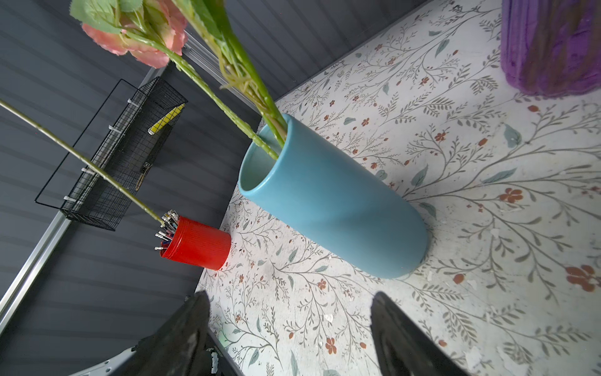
From where the picture was taken, the pink rose at (x=166, y=17) is about 17.8 centimeters away.
I can touch the blue vase at (x=314, y=188) with my fingertips by moving 2.0 centimeters right, 1.5 centimeters up and 7.4 centimeters forward.
The side-to-side move that centers the gripper on the pink rose at (x=166, y=17) is 10.1 centimeters left.
To grasp the green stem at (x=182, y=64), the jaws have to slide left.
Along where the gripper points, the separation between its tips and the green stem at (x=182, y=64) is 13.6 centimeters.
